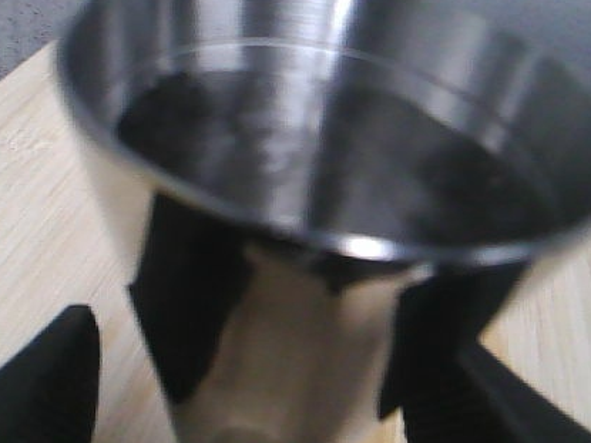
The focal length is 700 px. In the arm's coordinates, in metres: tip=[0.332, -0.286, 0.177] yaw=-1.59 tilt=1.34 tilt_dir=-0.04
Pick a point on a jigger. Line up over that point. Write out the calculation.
Jigger: at (351, 160)
Where the gripper would land: (256, 356)
Error right in the image ≈ 0.008 m
Error up in the image ≈ 0.003 m
Image right, in the arm's axes = (cos(yaw), sin(yaw)) = (cos(-1.59), sin(-1.59)) = (-0.019, -1.000)
Image up, in the arm's axes = (-sin(yaw), cos(yaw)) = (1.000, -0.019)
Move = error right × image right + error up × image up = 0.008 × (-0.019, -1.000) + 0.003 × (1.000, -0.019) = (0.003, -0.008) m
Goal = tip + move = (0.332, -0.286) + (0.003, -0.008) = (0.335, -0.294) m
Distance to move = √(0.003² + (-0.008)²) = 0.009 m
Lined up before the move (within 0.02 m)? 0.009 < 0.02, so yes
